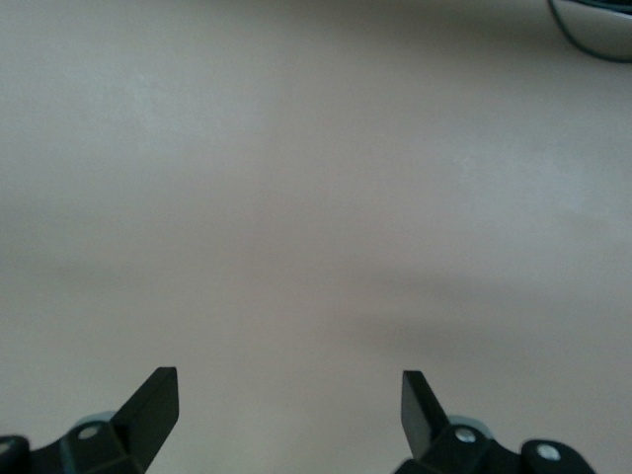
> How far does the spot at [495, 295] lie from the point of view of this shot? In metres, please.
0.611 metres
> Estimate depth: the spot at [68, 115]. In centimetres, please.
54.5 centimetres
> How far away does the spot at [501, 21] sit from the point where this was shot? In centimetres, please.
54.4 centimetres
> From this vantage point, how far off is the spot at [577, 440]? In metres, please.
0.658 metres
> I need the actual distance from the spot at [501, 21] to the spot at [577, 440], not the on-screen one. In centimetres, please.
70.0 centimetres
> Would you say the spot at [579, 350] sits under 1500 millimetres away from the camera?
yes
